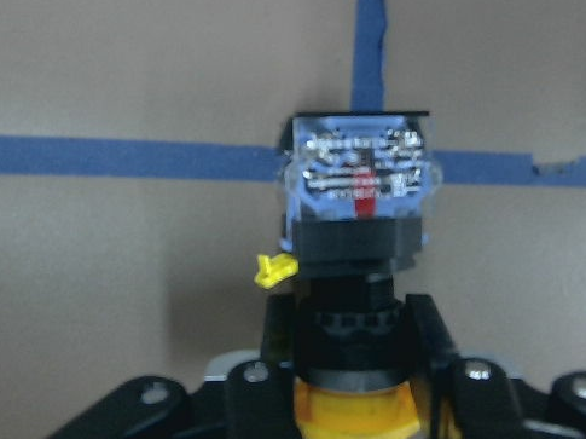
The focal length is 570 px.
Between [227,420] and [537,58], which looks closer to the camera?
[227,420]

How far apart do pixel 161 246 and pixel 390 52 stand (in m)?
0.083

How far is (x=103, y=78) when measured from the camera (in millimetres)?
146

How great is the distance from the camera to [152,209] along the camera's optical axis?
0.500 feet

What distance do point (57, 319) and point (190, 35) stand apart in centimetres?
8.3

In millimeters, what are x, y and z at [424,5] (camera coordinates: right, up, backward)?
(37, 60, -156)

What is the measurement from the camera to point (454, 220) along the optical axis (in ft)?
0.547

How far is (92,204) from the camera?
0.492 feet

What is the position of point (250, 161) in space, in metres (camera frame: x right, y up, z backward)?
(-0.012, 0.016, -0.154)

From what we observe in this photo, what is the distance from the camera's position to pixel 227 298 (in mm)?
159

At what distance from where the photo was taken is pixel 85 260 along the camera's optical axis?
0.498 feet

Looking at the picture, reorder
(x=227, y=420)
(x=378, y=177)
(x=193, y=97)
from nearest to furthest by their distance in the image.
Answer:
(x=227, y=420) → (x=378, y=177) → (x=193, y=97)

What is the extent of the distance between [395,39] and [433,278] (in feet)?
0.231

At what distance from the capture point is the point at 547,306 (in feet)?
0.578

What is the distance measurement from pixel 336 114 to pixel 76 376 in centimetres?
9.9

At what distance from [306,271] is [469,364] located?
1.60 inches

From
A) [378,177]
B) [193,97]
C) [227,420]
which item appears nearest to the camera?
[227,420]

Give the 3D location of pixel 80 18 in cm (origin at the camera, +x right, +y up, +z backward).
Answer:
(-5.4, 5.1, -14.3)

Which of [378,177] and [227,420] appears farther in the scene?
[378,177]

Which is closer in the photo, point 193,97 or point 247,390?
point 247,390

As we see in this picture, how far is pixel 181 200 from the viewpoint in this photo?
0.153 m

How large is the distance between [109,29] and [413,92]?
84 millimetres

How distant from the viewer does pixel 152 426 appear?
0.102 m
